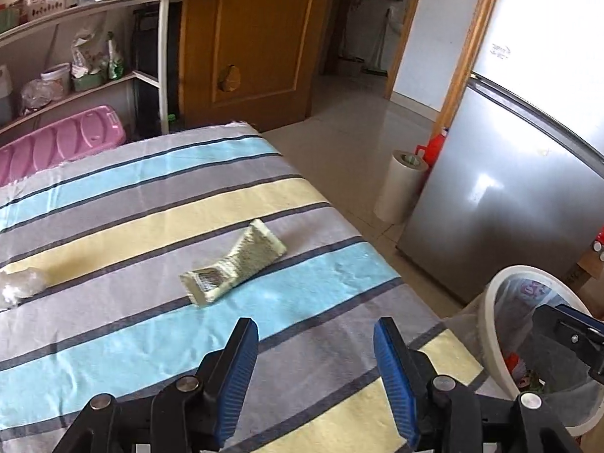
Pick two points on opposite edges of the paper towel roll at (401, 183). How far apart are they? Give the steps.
Real span ≈ 27.3 cm
Opposite edges: (388, 222), (413, 153)
Span in the image = √((413 - 388)² + (222 - 153)²) = 73 px
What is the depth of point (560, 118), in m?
0.472
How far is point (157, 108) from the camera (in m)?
0.978
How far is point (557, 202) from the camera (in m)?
0.558
